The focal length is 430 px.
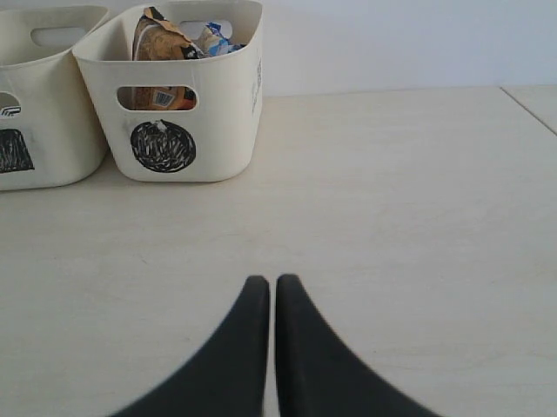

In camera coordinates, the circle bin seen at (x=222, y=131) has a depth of 439mm.
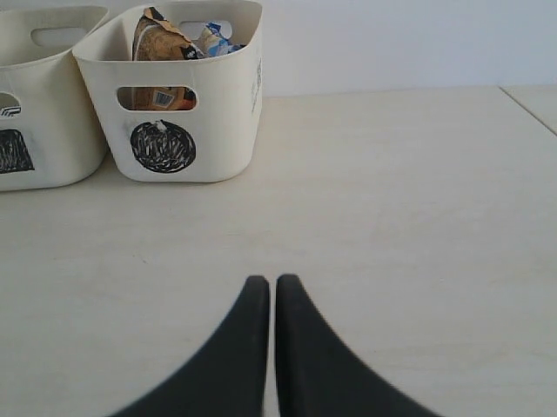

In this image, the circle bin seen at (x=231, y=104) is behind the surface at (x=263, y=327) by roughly 339mm.
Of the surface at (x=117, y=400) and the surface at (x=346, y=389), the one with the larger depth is the surface at (x=117, y=400).
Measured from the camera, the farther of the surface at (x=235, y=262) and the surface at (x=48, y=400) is the surface at (x=235, y=262).
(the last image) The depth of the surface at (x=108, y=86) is 409mm.
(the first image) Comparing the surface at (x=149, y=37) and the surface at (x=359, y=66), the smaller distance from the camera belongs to the surface at (x=149, y=37).
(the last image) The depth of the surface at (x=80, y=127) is 477mm.
